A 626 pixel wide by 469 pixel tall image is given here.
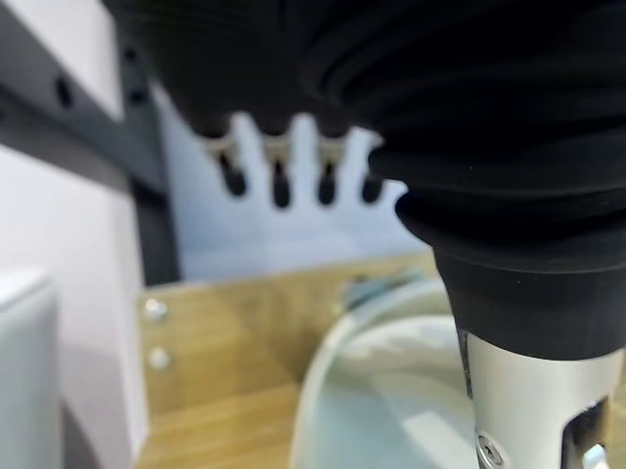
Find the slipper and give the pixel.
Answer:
(392, 390)

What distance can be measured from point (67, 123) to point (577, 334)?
22.1cm

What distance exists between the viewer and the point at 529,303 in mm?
76

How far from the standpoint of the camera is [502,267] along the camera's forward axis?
6.7 centimetres

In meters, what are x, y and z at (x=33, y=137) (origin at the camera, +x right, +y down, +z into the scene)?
(-0.133, -0.053, 0.141)

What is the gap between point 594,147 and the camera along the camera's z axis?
0.159 ft

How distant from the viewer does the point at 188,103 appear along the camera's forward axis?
0.098 m

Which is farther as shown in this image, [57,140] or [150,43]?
[57,140]

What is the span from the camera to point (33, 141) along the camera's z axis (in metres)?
0.144

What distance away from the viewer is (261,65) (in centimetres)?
7.9

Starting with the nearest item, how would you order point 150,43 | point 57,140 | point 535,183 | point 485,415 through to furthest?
point 535,183 < point 150,43 < point 485,415 < point 57,140

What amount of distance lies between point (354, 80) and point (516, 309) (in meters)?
0.069

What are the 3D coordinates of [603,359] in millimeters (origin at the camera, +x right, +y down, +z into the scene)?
(72, 27, 77)

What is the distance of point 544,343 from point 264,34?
0.100 m

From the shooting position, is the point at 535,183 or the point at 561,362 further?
the point at 561,362

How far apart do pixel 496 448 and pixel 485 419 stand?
0.012 meters

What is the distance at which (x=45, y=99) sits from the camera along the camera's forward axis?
5.36 inches

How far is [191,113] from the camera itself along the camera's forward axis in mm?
103
